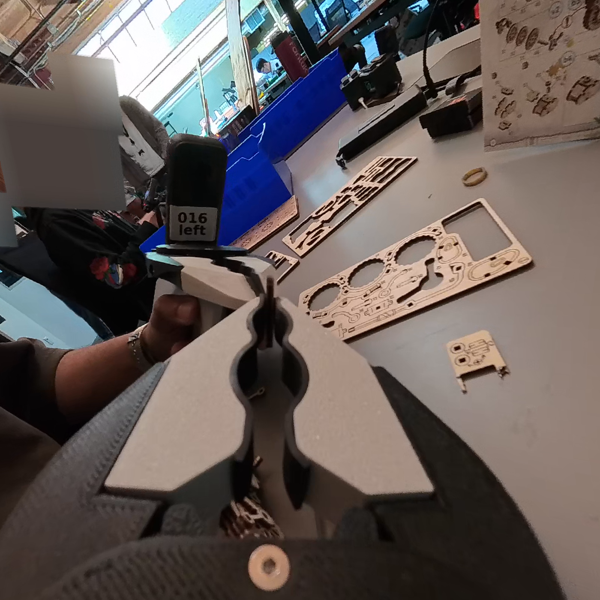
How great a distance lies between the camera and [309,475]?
0.068 metres

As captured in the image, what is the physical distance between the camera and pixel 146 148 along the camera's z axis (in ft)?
4.523

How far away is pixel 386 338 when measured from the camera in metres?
0.233

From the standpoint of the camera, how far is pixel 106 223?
115.0 cm

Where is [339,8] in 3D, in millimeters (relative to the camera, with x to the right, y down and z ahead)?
(404, -3306, 4346)

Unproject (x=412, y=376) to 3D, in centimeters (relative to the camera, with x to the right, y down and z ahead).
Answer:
(6.2, 4.5, 19.8)

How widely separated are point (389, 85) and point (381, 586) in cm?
78.6

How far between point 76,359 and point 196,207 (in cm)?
23.0

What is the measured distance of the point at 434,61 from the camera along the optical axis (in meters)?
0.664

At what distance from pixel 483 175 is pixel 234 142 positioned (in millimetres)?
1011

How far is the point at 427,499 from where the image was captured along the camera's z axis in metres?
0.062

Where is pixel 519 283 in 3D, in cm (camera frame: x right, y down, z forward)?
(12.0, -0.7, 20.5)

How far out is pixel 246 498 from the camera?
173 mm

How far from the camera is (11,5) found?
419.1 centimetres

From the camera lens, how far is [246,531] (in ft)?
0.471
